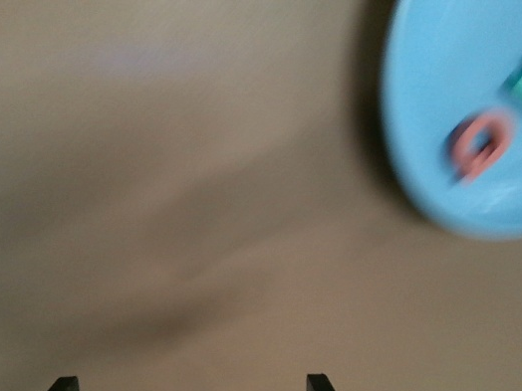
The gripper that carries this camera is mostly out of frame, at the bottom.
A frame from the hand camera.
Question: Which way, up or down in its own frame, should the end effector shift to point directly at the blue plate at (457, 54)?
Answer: up

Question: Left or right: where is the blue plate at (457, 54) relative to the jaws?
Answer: right

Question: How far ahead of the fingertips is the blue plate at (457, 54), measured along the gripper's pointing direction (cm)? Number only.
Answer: 4.8

